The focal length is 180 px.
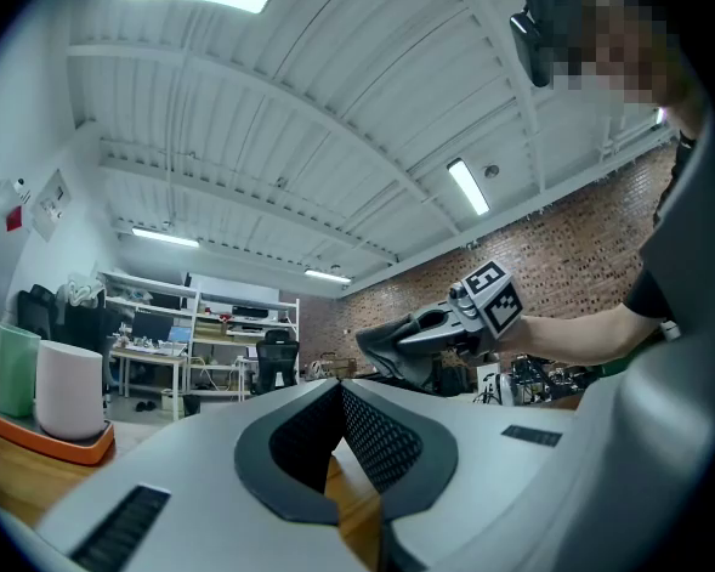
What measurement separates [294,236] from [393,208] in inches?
71.20

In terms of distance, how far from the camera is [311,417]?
7.8cm

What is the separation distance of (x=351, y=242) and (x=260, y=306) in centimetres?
218.0

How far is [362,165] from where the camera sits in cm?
201.4

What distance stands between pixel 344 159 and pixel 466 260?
268.7 centimetres

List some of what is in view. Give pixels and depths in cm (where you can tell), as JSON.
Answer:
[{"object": "brick wall", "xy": [565, 241]}, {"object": "white ribbed ceiling", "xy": [321, 137], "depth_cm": 160.8}]

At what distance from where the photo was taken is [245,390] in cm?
241.7

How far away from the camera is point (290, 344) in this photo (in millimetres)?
2005

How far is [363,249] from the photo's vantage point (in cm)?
365.2

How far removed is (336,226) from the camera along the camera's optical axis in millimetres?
3106

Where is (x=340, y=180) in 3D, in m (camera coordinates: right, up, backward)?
(-0.207, 1.380, -2.193)

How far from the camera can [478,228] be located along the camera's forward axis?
300.7 cm

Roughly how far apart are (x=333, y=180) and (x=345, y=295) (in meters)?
3.606

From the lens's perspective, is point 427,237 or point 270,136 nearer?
point 270,136

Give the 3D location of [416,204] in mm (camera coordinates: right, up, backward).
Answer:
(954, 1290, -2730)

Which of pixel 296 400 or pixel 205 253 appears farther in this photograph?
pixel 205 253

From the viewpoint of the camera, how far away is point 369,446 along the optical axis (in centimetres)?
7.4

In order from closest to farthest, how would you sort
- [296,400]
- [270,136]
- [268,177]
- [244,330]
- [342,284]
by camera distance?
[296,400]
[270,136]
[268,177]
[244,330]
[342,284]
